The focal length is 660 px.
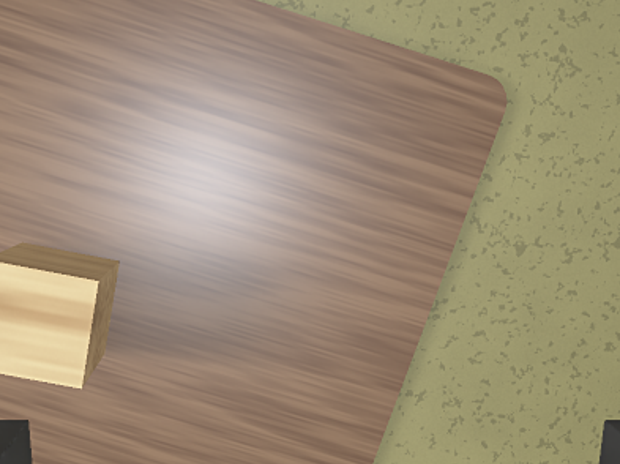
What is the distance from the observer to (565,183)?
0.800 feet

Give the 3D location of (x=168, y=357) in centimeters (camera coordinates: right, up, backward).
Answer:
(-5.2, -4.6, -23.5)

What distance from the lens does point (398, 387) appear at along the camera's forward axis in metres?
0.245

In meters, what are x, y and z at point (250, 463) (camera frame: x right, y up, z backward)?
(-0.023, -0.088, -0.244)

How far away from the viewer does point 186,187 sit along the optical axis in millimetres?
228

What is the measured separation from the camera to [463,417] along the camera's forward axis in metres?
0.252

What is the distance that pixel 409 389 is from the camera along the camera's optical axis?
0.815ft

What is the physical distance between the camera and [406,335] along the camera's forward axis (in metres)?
0.243

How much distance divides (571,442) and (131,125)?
0.660ft

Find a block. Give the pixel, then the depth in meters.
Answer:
(44, 314), 0.193 meters

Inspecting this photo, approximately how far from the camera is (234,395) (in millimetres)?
239

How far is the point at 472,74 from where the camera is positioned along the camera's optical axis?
23.3cm
